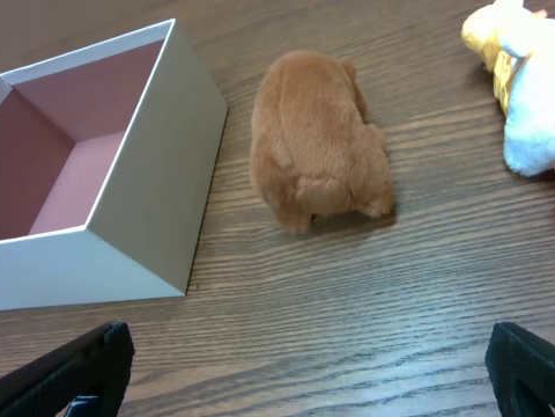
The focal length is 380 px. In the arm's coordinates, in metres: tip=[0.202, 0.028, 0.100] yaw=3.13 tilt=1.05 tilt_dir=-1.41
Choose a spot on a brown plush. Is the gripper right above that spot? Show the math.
Brown plush: pixel (319, 160)
Spot straight below the gripper: (369, 403)
Offset right in the picture ≈ -0.009 m
Offset up in the picture ≈ 0.112 m
Picture right, in the arm's axes = (cos(yaw), sin(yaw)) = (cos(3.13), sin(3.13)) = (-1.000, 0.012)
Picture up, in the arm's axes = (-sin(yaw), cos(yaw)) = (-0.012, -1.000)
Move = offset right × picture right + offset up × picture up = -0.009 × (-1.000, 0.012) + 0.112 × (-0.012, -1.000) = (0.008, -0.112) m
New position = tip + move = (0.202, 0.028) + (0.008, -0.112) = (0.210, -0.084) m
Length of the move = √(0.008² + (-0.112)²) = 0.112 m
Lined up (within 0.02 m)? 0.112 ≥ 0.02, so no
